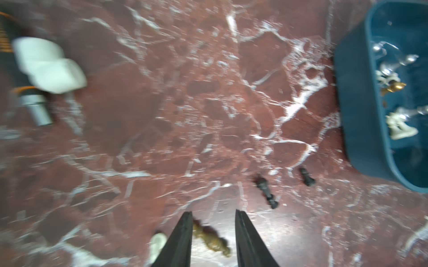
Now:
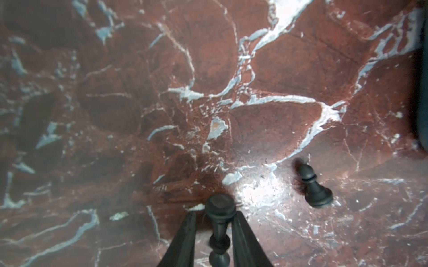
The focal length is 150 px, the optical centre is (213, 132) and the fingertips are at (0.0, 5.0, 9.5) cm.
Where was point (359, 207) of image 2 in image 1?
[330, 193]
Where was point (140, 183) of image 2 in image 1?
[237, 171]
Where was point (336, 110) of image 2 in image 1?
[313, 147]
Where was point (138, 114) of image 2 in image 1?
[239, 143]
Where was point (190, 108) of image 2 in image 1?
[257, 142]
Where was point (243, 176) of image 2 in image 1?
[278, 172]
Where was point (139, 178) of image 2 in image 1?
[237, 168]
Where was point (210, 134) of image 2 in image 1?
[265, 153]
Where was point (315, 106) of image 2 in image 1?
[304, 145]
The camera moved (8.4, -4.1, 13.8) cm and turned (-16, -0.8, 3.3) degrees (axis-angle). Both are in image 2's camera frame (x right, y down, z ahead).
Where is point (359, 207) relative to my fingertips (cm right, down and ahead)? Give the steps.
Same point in image 1: (330, 193)
Lens distortion: small
Corrected for the turn = (330, 193) rotated by (16, 0.8, -3.3) degrees = (328, 142)
Shift in y = 142 - 207 = -65 px
Pixels from centre = 142 - 132 = 10 px
Depth = (focal length * move down - pixels from centre * move ahead) / shift = (150 * (-4.1) - 10 * 13.8) / (-65) = (-615 - 138) / (-65) = -753 / (-65) = 11.6 cm
Right of the camera ≈ 11.3 cm
Down from the camera ≈ 5.5 cm
From the fingertips = (right, down, depth) - fingertips = (11.3, 5.5, 11.6) - (0.0, 5.0, 9.5) = (11.3, 0.5, 2.1) cm
Between the fingers? no
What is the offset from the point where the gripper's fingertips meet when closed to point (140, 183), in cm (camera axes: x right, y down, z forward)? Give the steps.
Same point in image 1: (237, 171)
Lens distortion: small
Corrected for the turn = (237, 171) rotated by (16, 0.8, -3.3) degrees = (239, 127)
Shift in x = 239 - 140 = 99 px
Pixels from centre = 239 - 213 = 26 px
Depth = (focal length * move right - pixels from centre * move ahead) / shift = (150 * 8.4 - 26 * 13.8) / 99 = (1260 - 358.8) / 99 = 901.2 / 99 = 9.1 cm
Right of the camera ≈ -4.4 cm
Down from the camera ≈ 2.9 cm
From the fingertips = (right, down, depth) - fingertips = (-4.4, 2.9, 9.1) - (0.0, 5.0, 9.5) = (-4.4, -2.1, -0.4) cm
Between the fingers? no
